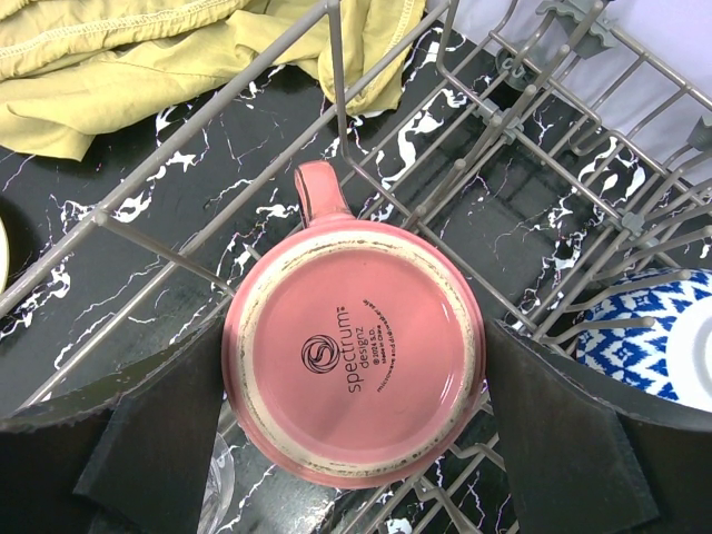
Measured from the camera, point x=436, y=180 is 31.8 centimetres away.
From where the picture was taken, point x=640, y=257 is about 28.5 centimetres away.
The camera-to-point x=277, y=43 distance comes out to 15.1 centimetres.
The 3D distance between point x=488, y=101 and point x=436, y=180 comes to 6.7 centimetres.
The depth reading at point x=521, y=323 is 29.6 centimetres.
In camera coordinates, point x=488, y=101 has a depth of 27.0 centimetres.
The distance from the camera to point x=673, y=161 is 29.3 centimetres.
